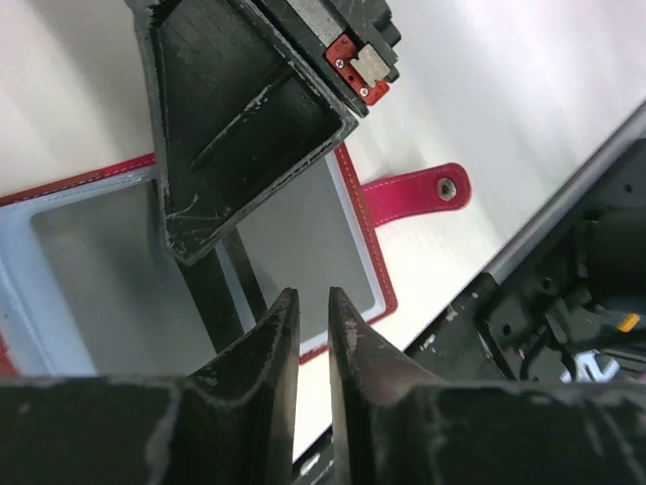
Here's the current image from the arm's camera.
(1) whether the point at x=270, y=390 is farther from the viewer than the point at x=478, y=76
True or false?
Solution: false
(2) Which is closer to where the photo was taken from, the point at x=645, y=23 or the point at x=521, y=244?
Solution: the point at x=521, y=244
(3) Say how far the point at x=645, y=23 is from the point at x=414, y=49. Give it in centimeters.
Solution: 21.3 centimeters
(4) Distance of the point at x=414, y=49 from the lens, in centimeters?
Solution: 22.3 centimeters
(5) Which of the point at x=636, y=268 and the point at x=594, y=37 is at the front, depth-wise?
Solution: the point at x=636, y=268
